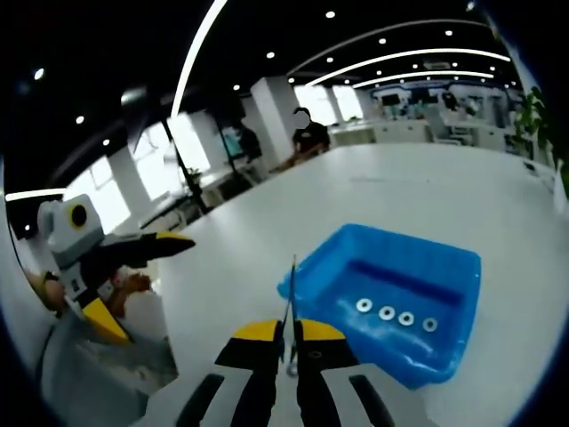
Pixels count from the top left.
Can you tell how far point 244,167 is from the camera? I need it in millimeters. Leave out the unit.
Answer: 2095
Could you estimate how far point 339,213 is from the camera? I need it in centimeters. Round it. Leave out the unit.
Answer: 37
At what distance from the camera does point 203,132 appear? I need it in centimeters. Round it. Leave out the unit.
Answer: 346
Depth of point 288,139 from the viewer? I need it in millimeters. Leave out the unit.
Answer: 3568
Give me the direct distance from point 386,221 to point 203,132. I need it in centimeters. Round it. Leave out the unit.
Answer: 428
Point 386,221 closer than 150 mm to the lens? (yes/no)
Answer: no
